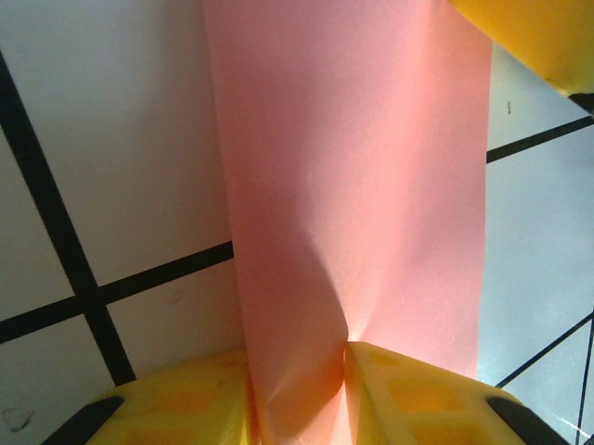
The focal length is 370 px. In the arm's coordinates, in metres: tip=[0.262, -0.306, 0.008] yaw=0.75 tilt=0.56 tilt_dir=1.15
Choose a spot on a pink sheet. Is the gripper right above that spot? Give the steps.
Pink sheet: pixel (351, 102)
Where the gripper would land: (300, 358)
Gap right in the picture ≈ 0.013 m
Gap up in the picture ≈ 0.063 m
Picture right, in the arm's axes = (cos(yaw), sin(yaw)) = (cos(0.75), sin(0.75)) = (0.732, 0.682)
Picture up, in the arm's axes = (-sin(yaw), cos(yaw)) = (-0.682, 0.732)
Move = gap right · picture right + gap up · picture up = 0.013 · (0.732, 0.682) + 0.063 · (-0.682, 0.732) = (-0.033, 0.055) m
Target = tip + move = (0.262, -0.306) + (-0.033, 0.055) = (0.229, -0.251) m
Distance to move = √((-0.033)² + 0.055²) = 0.064 m
Lined up (within 0.02 m)? 0.064 ≥ 0.02, so no
